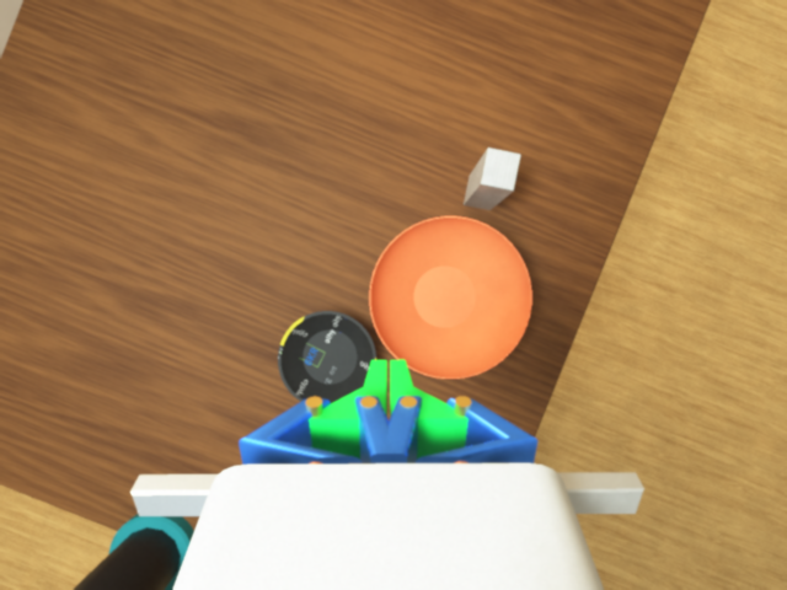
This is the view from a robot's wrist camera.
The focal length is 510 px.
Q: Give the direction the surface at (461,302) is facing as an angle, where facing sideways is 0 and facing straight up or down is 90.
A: 90°.
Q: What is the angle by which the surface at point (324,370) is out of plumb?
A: 90°.
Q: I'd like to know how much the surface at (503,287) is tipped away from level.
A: 47°.
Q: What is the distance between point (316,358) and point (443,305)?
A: 15.0 cm.
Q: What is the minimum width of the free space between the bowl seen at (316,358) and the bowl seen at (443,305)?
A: 1.9 cm.
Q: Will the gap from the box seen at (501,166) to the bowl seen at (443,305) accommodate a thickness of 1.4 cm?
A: Yes.
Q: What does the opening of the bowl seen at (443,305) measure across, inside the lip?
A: 15.7 cm.
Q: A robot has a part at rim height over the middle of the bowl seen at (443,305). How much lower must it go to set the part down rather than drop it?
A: 5.9 cm.
